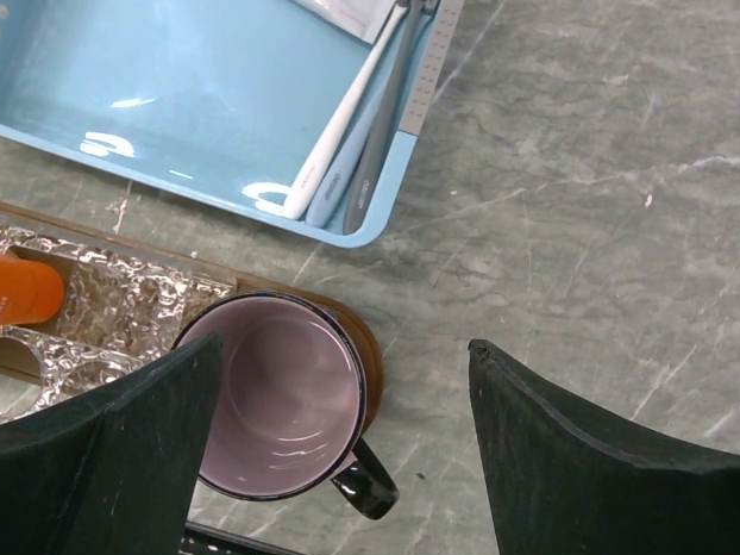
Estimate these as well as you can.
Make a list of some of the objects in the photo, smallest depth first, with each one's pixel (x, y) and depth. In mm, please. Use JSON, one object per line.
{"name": "purple mug", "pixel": [288, 418], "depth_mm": 298}
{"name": "dark gray toothbrush", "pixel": [362, 187], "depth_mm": 330}
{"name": "white toothbrush", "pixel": [311, 174], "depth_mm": 332}
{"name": "blue toothbrush", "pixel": [334, 185], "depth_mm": 333}

